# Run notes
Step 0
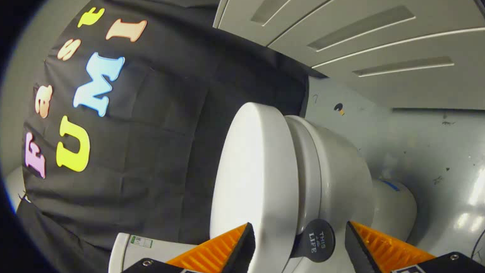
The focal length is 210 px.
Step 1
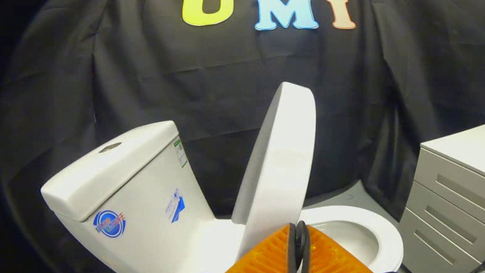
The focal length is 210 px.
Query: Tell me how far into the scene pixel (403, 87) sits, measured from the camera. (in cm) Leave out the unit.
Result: 89.2
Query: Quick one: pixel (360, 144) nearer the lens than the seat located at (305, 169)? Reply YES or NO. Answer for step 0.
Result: NO
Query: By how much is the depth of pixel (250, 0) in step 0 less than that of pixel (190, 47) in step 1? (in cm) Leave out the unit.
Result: 70.5
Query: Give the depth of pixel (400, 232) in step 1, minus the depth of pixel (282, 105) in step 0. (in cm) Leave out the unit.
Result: -63.9
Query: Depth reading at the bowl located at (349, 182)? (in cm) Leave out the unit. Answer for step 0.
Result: 21.1
